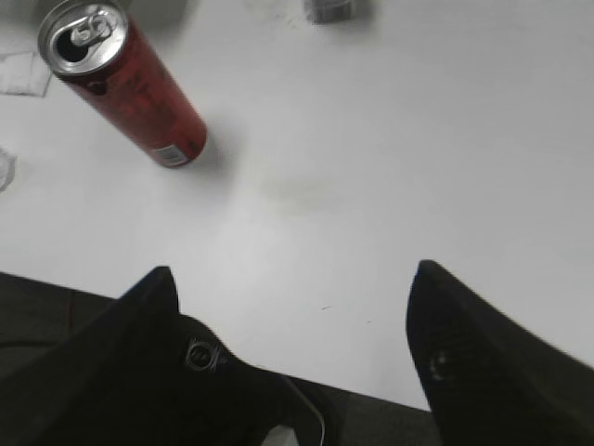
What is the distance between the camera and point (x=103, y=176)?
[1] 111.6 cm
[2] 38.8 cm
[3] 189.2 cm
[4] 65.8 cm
2

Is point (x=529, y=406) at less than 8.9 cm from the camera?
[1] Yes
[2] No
1

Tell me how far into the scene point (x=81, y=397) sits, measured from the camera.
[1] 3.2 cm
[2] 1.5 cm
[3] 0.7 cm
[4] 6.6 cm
4

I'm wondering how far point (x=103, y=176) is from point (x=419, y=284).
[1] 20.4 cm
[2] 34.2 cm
2

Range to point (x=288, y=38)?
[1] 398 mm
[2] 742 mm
1

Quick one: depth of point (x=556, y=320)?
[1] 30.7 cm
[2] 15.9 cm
1

